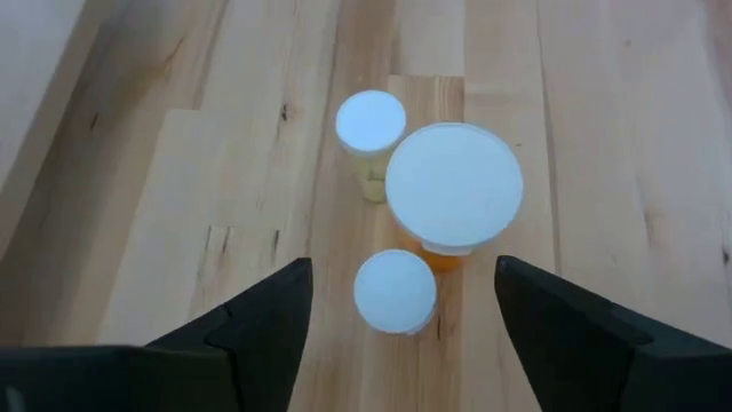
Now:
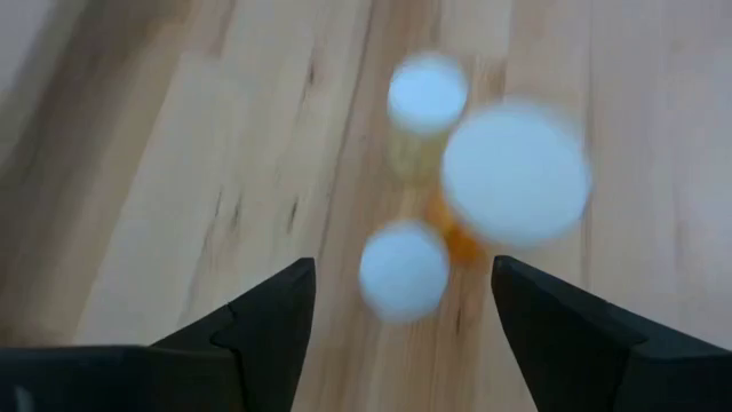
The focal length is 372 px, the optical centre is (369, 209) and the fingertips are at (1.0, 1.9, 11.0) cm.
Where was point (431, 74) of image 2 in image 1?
[374, 103]
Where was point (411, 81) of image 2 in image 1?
[355, 111]
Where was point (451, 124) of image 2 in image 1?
[393, 146]
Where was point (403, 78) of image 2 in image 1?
[346, 109]
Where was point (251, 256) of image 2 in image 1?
[239, 284]
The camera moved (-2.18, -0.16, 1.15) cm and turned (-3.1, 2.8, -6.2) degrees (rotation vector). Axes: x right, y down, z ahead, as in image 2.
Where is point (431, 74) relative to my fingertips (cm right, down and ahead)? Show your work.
In image 1: (374, 103)
Lens distortion: small
Without the rotation = (374, 103) rotated by (3.1, -2.8, 6.2) degrees = (368, 81)
Disparity in x = 368 − 431 = -63 px
Pixels from centre = 368 − 369 = -1 px
Depth = (focal length × move right − pixels from centre × move ahead) ÷ disparity = (372 × (-2.18) − (-1) × 1.15) ÷ (-63) = (-810.96 − (-1.15)) ÷ (-63) = -809.81 ÷ (-63) = 12.9 cm
Right of the camera = (x − centre x) × depth ÷ focal length = (431 − 369) × 12.9 ÷ 372 = 2.2 cm
Down from the camera = (y − centre y) × depth ÷ focal length = (74 − 209) × 12.9 ÷ 372 = -4.7 cm
Offset = (right, down, depth) − fingertips = (2.2, -4.7, 12.9) − (1.0, 1.9, 11.0) = (1.2, -6.6, 1.9) cm
Is that point where the fingertips would close? no
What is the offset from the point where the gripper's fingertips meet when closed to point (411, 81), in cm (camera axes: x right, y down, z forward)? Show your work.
In image 1: (355, 111)
Lens distortion: small
Without the rotation = (355, 111) rotated by (3.1, -2.8, 6.2) degrees = (348, 87)
Disparity in x = 348 − 411 = -63 px
Pixels from centre = 348 − 369 = -21 px
Depth = (focal length × move right − pixels from centre × move ahead) ÷ disparity = (372 × (-2.18) − (-21) × 1.15) ÷ (-63) = (-810.96 − (-24.15)) ÷ (-63) = -786.81 ÷ (-63) = 12.5 cm
Right of the camera = (x − centre x) × depth ÷ focal length = (411 − 369) × 12.5 ÷ 372 = 1.4 cm
Down from the camera = (y − centre y) × depth ÷ focal length = (81 − 209) × 12.5 ÷ 372 = -4.3 cm
Offset = (right, down, depth) − fingertips = (1.4, -4.3, 12.5) − (1.0, 1.9, 11.0) = (0.4, -6.2, 1.5) cm
Is that point where the fingertips would close? no
